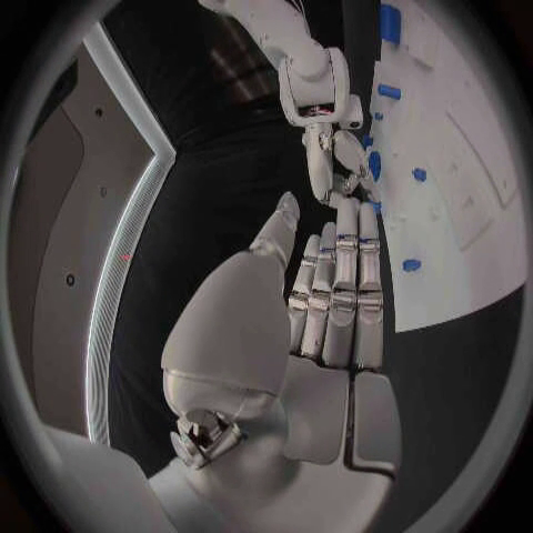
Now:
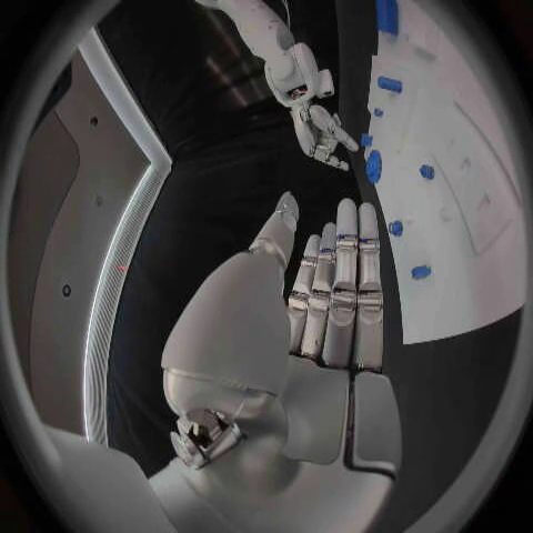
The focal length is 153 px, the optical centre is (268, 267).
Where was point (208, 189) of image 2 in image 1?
[211, 181]
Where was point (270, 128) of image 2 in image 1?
[274, 122]
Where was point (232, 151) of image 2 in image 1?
[236, 144]
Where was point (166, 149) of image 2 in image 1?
[170, 140]
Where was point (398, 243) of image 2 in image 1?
[392, 239]
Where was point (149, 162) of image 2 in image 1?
[153, 153]
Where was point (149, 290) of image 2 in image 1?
[152, 279]
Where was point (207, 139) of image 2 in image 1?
[211, 131]
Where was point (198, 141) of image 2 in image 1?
[202, 133]
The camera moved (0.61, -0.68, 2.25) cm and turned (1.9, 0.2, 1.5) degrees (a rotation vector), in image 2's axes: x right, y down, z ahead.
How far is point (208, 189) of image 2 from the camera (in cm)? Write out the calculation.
Match in image 1: (211, 181)
Lens distortion: too large to triangulate
Depth by eye: about 103.1 cm
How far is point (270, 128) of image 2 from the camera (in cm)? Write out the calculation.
Match in image 1: (274, 122)
Lens distortion: too large to triangulate
Depth by eye: about 123.1 cm
